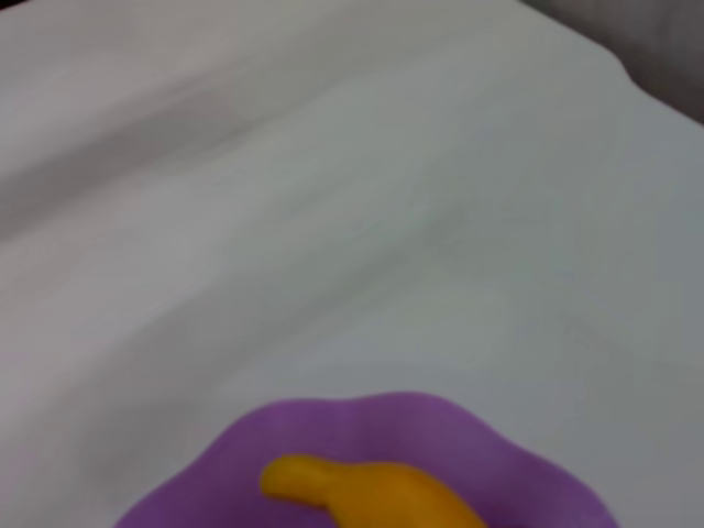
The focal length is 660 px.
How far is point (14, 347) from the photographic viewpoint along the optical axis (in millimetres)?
384

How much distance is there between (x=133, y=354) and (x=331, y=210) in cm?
15.7

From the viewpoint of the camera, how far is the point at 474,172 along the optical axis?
471mm

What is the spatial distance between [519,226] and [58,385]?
0.962 ft

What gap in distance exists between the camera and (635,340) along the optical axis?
381mm

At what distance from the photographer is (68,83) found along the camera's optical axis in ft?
1.78

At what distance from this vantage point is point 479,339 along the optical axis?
0.38 m

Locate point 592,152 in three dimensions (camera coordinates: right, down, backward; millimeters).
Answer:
(167, -82, -482)

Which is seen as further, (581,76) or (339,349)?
(581,76)

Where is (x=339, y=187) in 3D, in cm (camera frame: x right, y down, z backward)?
(-1.4, -5.4, -46.3)

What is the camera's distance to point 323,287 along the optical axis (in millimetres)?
408

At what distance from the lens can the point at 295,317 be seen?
39.4 cm

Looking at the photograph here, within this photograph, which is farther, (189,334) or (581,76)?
(581,76)

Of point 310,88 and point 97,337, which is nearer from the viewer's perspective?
point 97,337

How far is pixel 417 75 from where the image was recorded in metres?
0.55

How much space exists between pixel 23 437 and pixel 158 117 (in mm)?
264

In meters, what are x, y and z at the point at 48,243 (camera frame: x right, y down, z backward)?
(-0.200, -0.014, -0.434)

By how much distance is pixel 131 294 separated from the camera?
1.334 ft

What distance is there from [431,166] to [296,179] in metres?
0.10

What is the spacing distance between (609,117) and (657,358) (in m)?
0.21

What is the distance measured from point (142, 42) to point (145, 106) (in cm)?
9.1
